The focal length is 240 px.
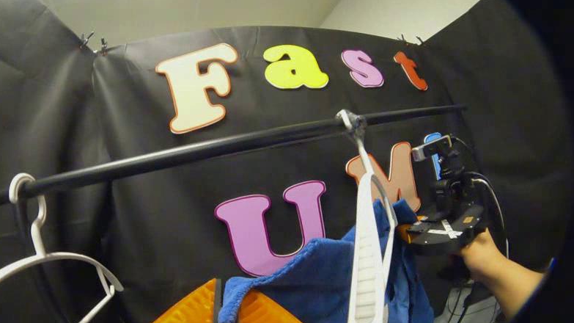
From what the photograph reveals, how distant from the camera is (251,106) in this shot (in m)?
0.647

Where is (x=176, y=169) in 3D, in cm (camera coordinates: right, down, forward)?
(-28.4, 2.2, 55.5)

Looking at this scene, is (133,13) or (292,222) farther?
(133,13)

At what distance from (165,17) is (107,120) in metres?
1.324

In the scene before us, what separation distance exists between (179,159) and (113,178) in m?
0.060

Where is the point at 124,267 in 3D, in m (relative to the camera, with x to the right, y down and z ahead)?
(-0.389, 0.309, 0.424)

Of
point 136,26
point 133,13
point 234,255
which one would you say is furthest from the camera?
point 136,26

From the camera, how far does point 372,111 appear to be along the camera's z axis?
806mm

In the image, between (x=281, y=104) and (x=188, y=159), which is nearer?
(x=188, y=159)

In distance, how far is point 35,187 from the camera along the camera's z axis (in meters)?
0.109

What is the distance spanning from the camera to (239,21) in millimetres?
1565

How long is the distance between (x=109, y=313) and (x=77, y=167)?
0.409 meters

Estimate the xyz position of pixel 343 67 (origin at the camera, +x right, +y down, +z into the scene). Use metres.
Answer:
(0.237, -0.403, 0.822)

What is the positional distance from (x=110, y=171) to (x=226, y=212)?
17.91 inches

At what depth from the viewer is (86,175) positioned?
0.137 m

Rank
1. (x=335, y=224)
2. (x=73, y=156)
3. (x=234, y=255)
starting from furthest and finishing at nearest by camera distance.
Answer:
1. (x=335, y=224)
2. (x=234, y=255)
3. (x=73, y=156)

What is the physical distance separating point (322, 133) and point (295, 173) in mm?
409

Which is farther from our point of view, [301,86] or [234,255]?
[301,86]

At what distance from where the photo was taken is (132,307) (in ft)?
1.286

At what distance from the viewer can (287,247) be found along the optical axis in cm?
61.0

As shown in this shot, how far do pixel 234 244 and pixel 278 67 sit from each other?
2.047 feet

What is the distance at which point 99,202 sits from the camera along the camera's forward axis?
401 mm

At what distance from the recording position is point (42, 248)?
102 mm
